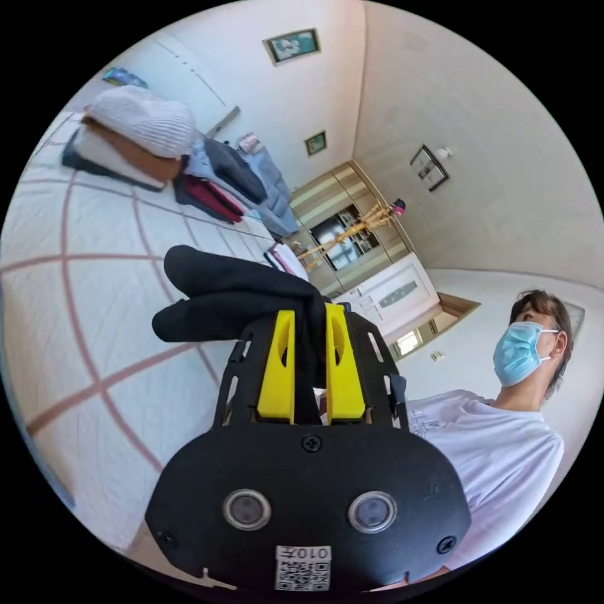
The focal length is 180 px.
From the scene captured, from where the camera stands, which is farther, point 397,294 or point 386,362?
point 397,294

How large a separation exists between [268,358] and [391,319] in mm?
2662

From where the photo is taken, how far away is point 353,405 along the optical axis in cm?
6.3

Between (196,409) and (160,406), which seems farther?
(196,409)

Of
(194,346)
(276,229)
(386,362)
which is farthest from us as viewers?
(276,229)

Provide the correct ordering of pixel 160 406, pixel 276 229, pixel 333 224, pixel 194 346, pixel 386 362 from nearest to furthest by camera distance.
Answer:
pixel 386 362 < pixel 160 406 < pixel 194 346 < pixel 276 229 < pixel 333 224

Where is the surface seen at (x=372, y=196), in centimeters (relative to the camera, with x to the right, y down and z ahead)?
(156.9, -257.4, 339.3)

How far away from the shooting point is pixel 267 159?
201.3cm

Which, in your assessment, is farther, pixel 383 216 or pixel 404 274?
pixel 404 274

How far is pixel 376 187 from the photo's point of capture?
10.458 feet

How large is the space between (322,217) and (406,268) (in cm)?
235.1

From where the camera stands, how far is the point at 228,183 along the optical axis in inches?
18.27

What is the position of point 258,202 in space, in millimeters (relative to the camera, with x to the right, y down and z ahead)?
(-183, -428, 620)

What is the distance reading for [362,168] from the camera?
10.246ft

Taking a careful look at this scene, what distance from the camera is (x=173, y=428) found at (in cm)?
16.7

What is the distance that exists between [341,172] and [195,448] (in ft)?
15.634

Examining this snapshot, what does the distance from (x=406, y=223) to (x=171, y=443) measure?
4.196 m

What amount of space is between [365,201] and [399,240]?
116.7 cm

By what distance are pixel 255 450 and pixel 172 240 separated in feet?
1.549

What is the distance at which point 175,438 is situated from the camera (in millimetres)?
163

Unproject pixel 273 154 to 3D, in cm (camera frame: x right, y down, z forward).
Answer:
(-48.8, -247.1, 215.4)

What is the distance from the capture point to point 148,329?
204 millimetres

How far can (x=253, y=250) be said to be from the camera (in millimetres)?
816
